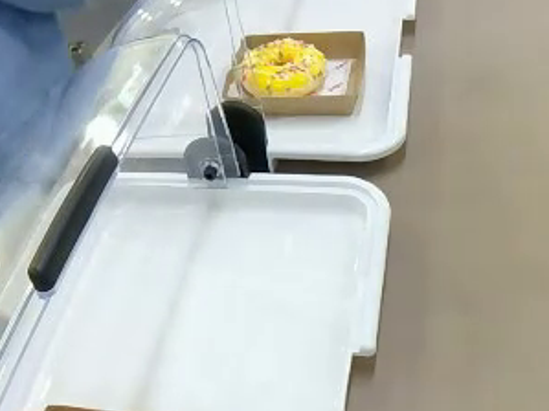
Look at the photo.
<question>Depth of the spot at (399, 138) from the viewer? Give it in mm.</question>
<answer>640 millimeters</answer>
<question>Which is further into the scene, the spot at (280, 151) or the spot at (140, 408)?</question>
<answer>The spot at (280, 151)</answer>
<question>Need depth of the spot at (336, 281) from the camera. Give it in mm.</question>
<answer>516 millimeters</answer>
<question>How far is the spot at (399, 138) away from the spot at (166, 4)? Give it in mm.</question>
<answer>254 millimeters</answer>
<question>How far is it from the spot at (336, 281) over to the spot at (199, 204)? Give it in mm.</question>
<answer>148 millimeters</answer>
<question>Identify the one closer to the camera: the spot at (166, 4) or the spot at (469, 384).</question>
<answer>The spot at (469, 384)</answer>
<question>distance camera the spot at (199, 204)
Give it in mm.</question>
<answer>587 millimeters</answer>
